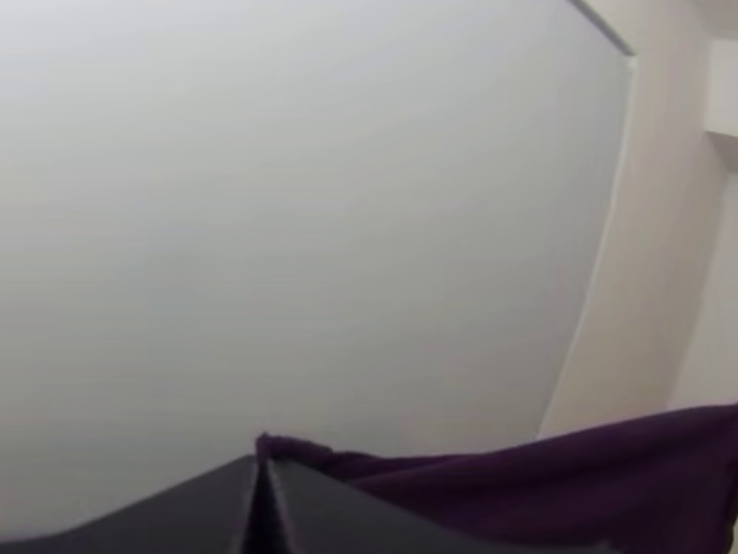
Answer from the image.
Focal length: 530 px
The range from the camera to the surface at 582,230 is 46.3 inches.
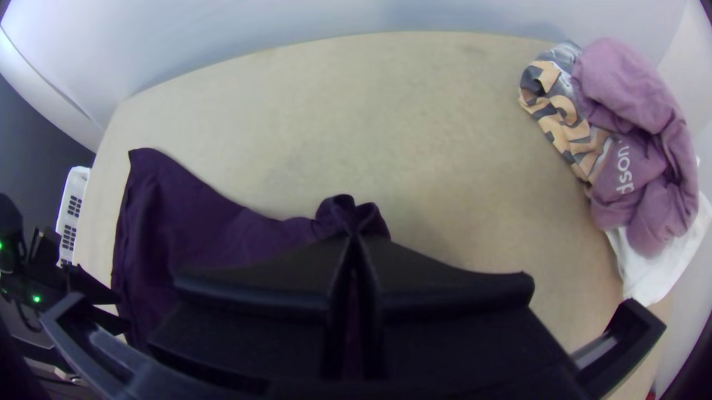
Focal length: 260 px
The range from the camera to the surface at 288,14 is 13.5 inches.
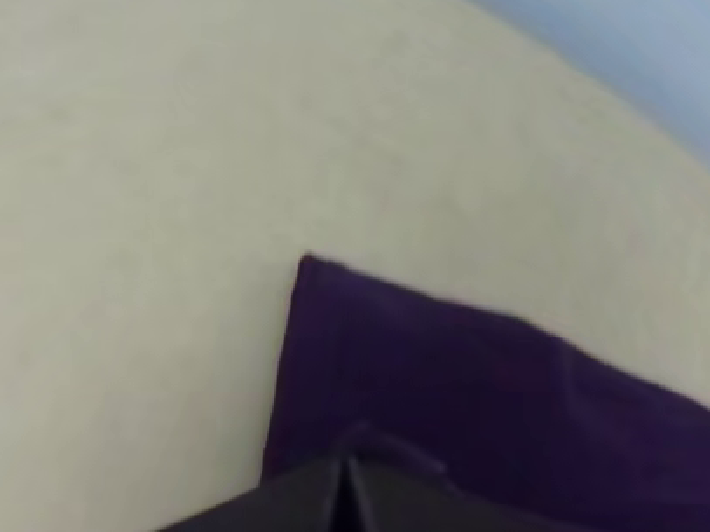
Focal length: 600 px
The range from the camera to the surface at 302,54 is 11.1 inches.
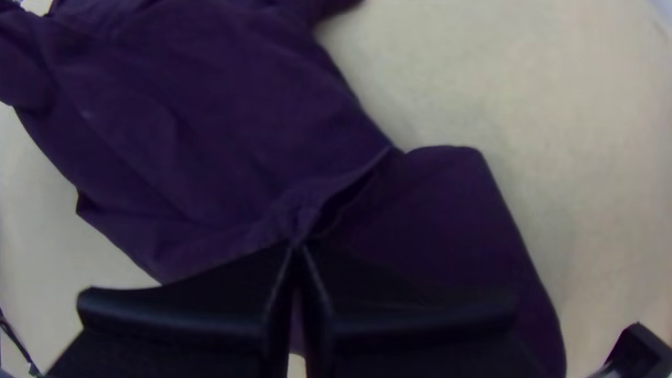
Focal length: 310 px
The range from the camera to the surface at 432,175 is 6.1 inches.
